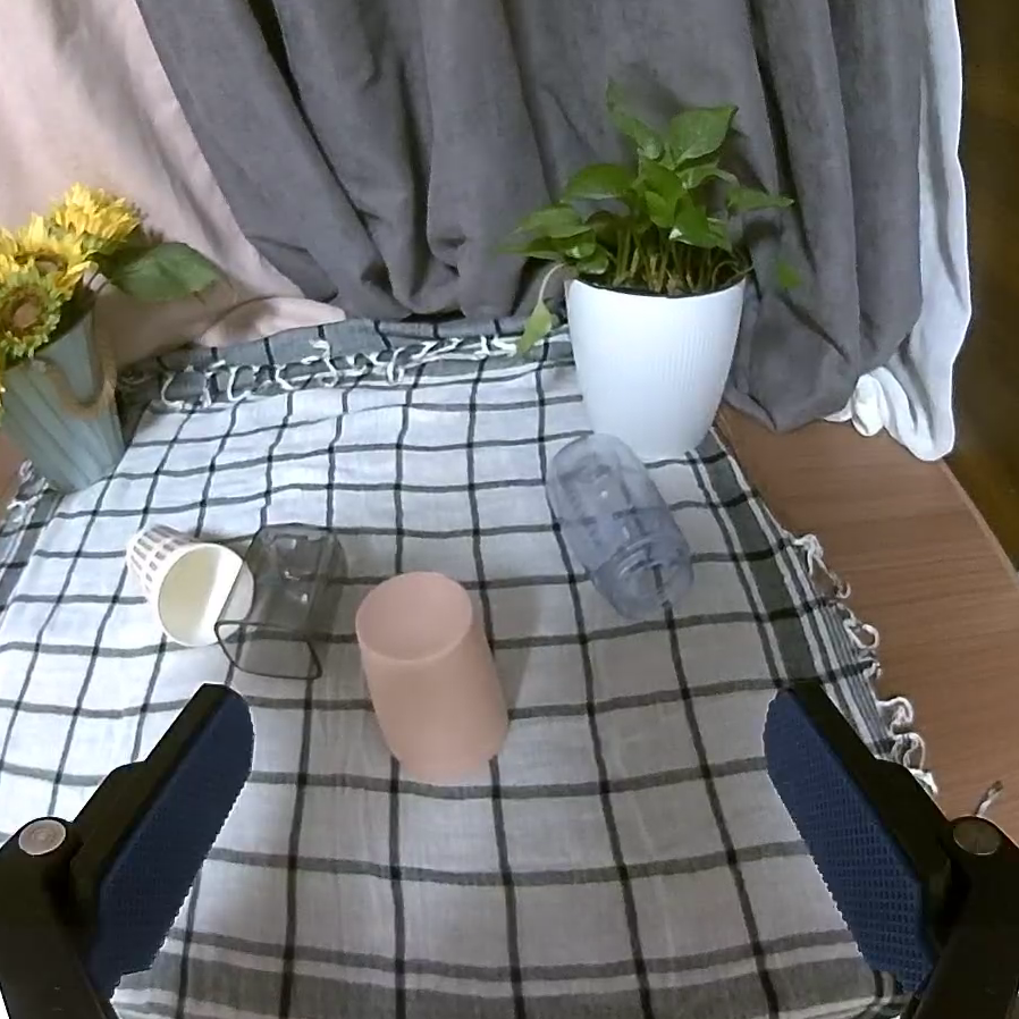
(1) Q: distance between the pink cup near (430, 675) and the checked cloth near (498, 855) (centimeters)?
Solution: Around 11.0 cm.
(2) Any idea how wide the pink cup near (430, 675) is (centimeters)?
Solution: Around 6.4 cm.
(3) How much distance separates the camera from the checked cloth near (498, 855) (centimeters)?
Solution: Around 32.6 cm.
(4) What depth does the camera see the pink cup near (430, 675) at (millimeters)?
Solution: Around 311 mm.
